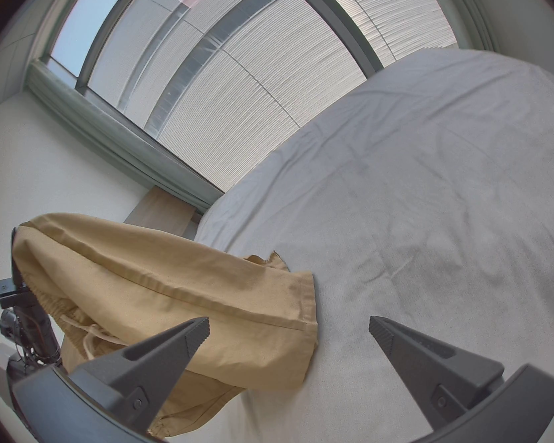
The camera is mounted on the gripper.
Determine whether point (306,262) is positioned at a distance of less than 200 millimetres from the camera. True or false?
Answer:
false
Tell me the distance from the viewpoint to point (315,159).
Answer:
The depth is 556 millimetres.
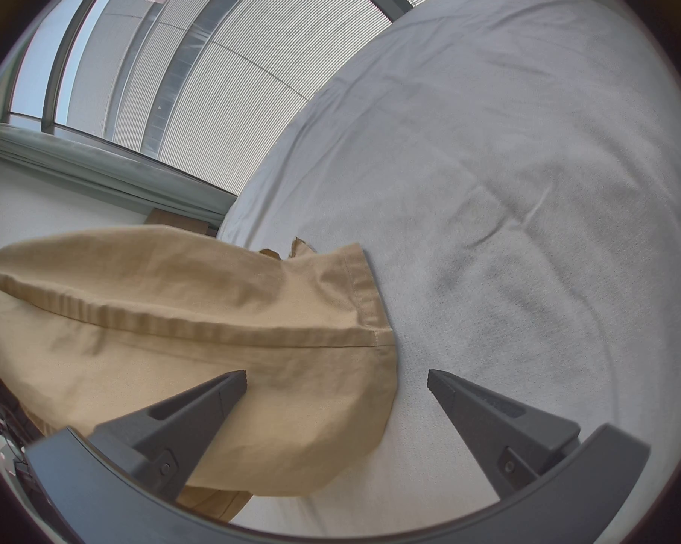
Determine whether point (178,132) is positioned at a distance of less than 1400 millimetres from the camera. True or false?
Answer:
true
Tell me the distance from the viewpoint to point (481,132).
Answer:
The depth is 129 millimetres.
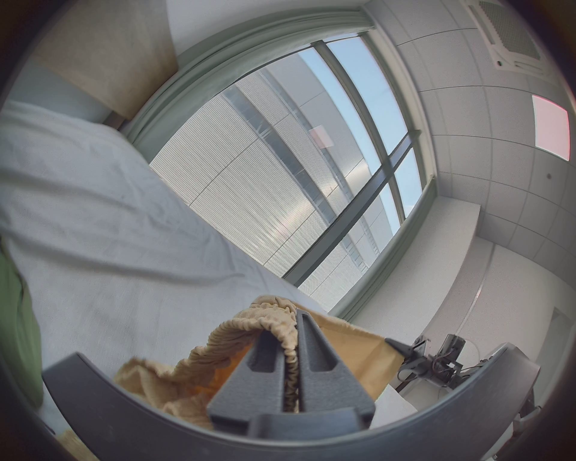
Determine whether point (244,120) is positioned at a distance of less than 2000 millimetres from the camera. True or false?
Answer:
true
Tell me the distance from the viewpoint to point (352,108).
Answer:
The depth is 1176 millimetres.
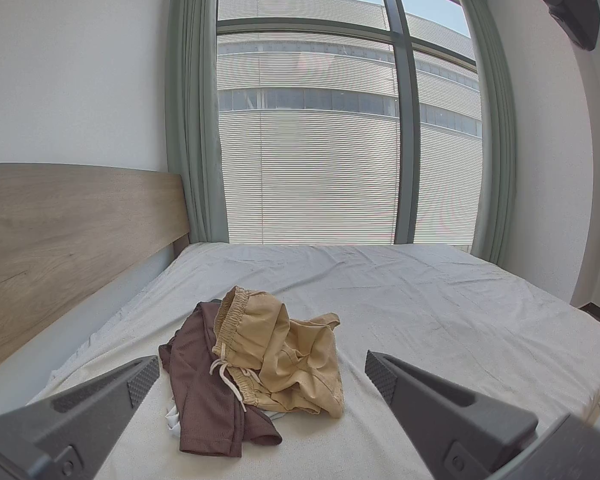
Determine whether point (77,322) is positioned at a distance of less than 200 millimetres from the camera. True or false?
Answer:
false
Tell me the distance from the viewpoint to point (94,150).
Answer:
The depth is 549 millimetres.
